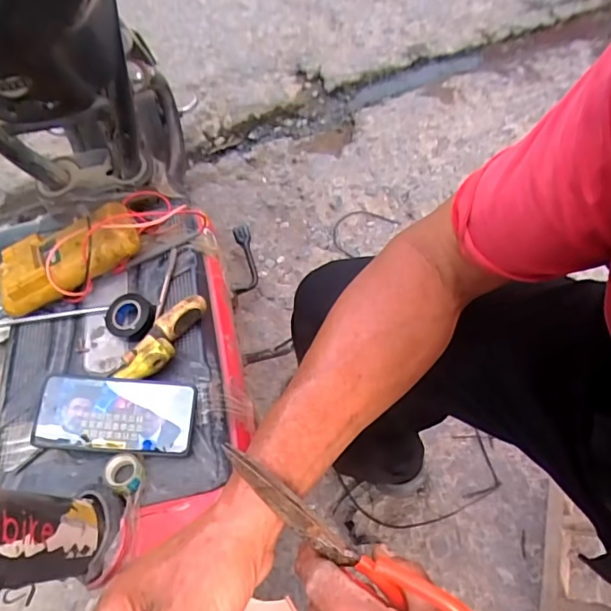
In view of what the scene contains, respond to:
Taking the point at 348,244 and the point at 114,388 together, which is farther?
the point at 348,244

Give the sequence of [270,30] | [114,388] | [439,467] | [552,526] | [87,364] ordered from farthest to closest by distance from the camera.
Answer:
1. [270,30]
2. [439,467]
3. [552,526]
4. [87,364]
5. [114,388]

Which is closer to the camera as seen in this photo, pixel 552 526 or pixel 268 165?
pixel 552 526

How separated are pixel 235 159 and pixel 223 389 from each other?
97.3 centimetres

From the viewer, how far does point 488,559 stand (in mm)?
770

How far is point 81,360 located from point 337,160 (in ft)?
3.022

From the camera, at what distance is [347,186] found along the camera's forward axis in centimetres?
127.7

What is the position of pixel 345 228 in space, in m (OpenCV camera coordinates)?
(0.096, -0.185, 1.210)

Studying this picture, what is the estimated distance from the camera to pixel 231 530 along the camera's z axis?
0.950 ft

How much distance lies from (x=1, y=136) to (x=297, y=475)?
59.3cm

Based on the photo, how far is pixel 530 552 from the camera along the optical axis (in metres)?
0.778

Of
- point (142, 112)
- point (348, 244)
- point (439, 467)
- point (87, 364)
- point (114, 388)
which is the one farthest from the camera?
point (348, 244)

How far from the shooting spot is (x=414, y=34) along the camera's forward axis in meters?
1.602

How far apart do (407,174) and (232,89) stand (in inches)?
26.62

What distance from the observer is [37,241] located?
66.5 centimetres

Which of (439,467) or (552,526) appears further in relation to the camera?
(439,467)

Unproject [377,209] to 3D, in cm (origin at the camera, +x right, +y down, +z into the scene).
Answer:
(17.6, -23.5, 122.7)

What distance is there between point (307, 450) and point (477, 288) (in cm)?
17.6

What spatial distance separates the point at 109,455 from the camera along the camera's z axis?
53.4 centimetres

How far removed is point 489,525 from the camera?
2.616ft

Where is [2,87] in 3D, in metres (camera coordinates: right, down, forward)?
(-0.314, -0.226, 0.519)

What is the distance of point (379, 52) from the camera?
60.35 inches

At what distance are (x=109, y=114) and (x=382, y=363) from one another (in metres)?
0.534
